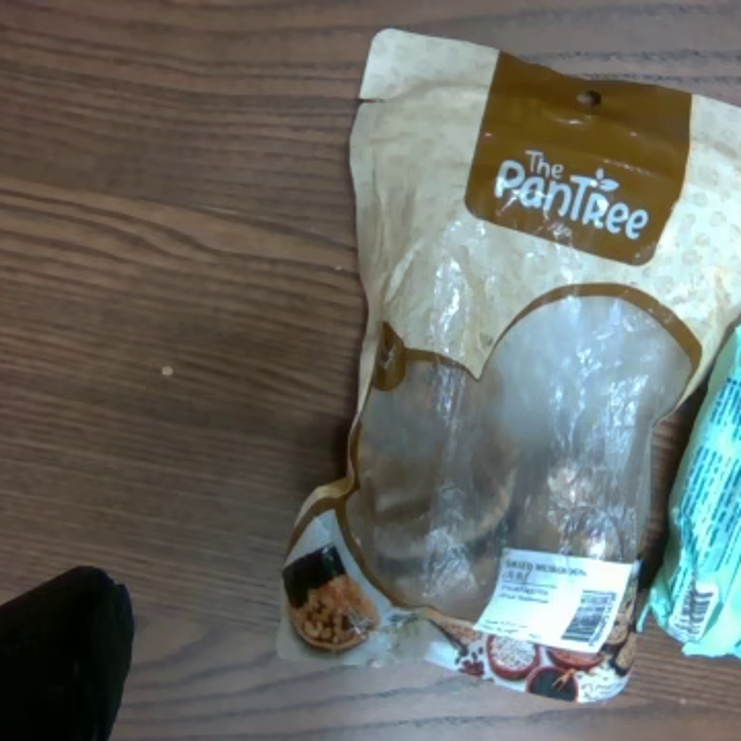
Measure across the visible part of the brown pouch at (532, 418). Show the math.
Real size ≈ 21.7 cm
Edge pixels: (491, 680), (587, 80)
Size in the image = √((587 - 491)² + (680 - 80)²) = 608 px
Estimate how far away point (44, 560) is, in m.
0.265
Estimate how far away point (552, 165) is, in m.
0.214
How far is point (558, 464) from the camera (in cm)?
23.0
